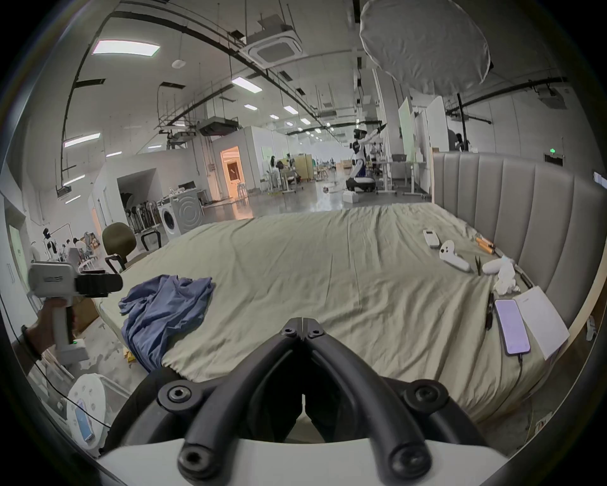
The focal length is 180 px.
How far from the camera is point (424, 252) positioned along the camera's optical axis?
520 mm

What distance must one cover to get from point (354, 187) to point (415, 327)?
4.059 m

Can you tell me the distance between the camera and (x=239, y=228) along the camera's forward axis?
3.662 ft

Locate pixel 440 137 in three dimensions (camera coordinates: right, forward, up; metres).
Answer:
(2.073, 1.891, 1.608)

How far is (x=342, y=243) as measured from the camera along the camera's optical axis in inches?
27.30

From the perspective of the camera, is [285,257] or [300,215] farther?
[300,215]

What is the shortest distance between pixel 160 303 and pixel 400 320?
26.57 inches

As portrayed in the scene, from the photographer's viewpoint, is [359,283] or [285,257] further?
[285,257]

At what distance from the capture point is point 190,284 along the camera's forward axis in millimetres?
497

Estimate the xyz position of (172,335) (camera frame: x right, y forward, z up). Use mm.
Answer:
(-338, 342, -238)

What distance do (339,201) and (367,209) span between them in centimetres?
267.6

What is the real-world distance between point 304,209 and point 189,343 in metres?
3.281

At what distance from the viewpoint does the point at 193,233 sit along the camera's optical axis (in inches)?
48.69

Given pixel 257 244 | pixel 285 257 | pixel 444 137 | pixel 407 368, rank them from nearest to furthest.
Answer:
1. pixel 407 368
2. pixel 285 257
3. pixel 257 244
4. pixel 444 137

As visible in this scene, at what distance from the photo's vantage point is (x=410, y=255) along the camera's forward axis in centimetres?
52.7

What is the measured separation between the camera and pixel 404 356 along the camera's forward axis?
0.245 metres

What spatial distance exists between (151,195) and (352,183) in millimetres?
7409

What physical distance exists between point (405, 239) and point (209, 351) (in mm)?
729

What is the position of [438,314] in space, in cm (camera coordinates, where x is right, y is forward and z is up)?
(29.4, 29.9, -15.5)

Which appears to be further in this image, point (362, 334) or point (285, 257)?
point (285, 257)

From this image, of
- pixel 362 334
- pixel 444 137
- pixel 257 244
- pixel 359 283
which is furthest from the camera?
pixel 444 137

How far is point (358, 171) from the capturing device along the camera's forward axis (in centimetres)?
392.4

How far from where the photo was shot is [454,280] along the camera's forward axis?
37.1 cm
